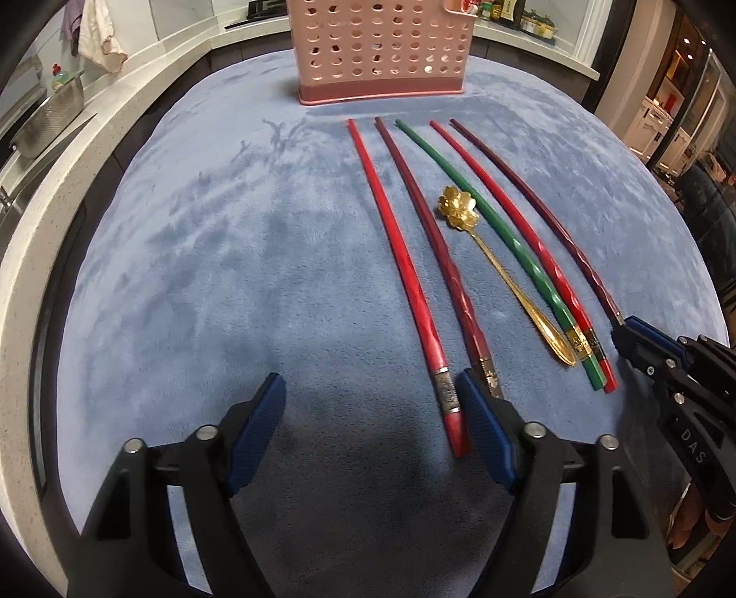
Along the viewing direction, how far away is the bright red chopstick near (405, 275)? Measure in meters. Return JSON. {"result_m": 0.136}
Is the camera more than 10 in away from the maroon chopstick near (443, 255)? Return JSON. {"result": false}
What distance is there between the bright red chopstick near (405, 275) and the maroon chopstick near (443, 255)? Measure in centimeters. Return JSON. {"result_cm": 2.4}
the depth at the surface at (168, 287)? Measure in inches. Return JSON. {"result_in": 5.0}
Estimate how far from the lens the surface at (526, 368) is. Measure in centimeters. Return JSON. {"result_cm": 11.7}
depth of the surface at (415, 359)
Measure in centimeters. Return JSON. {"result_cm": 12.0}
